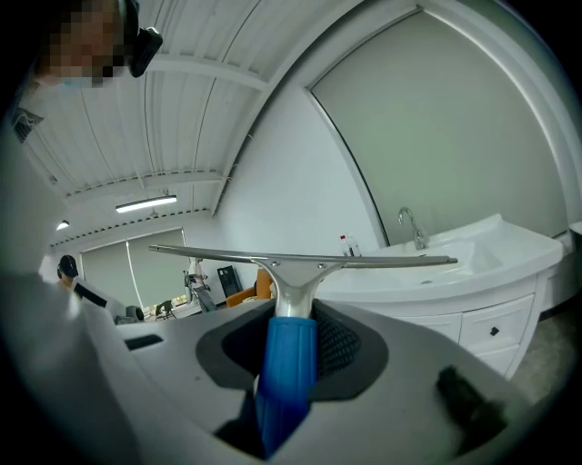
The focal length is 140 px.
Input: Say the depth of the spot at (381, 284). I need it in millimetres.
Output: 468 mm
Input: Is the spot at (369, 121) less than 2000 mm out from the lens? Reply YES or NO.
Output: YES
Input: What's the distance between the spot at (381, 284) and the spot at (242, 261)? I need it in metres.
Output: 0.554 m
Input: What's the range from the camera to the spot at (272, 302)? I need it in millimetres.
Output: 89 mm
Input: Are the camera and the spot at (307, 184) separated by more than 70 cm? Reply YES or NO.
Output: YES
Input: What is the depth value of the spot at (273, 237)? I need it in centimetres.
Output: 180.5 cm
